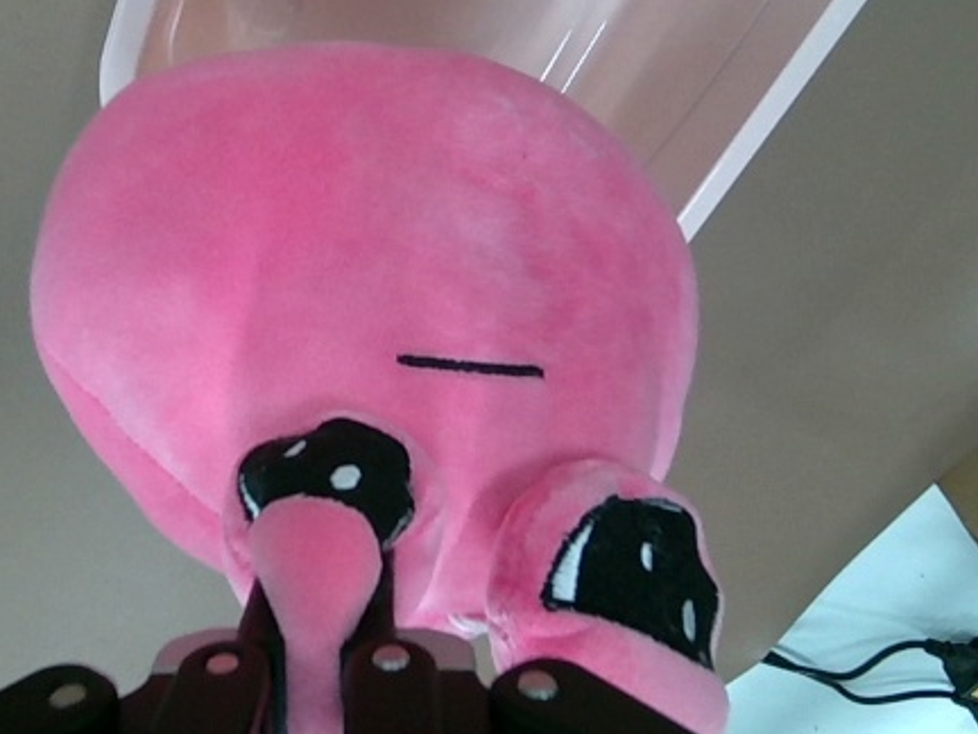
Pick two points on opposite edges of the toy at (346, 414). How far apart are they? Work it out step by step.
Physical size ≈ 14.8 cm
Opposite edges: (95, 450), (689, 366)
Size in pixels = √((689 − 95)² + (450 − 366)²) = 600 px
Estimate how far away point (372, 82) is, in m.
0.23
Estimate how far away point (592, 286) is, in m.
0.21
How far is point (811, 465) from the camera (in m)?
0.62
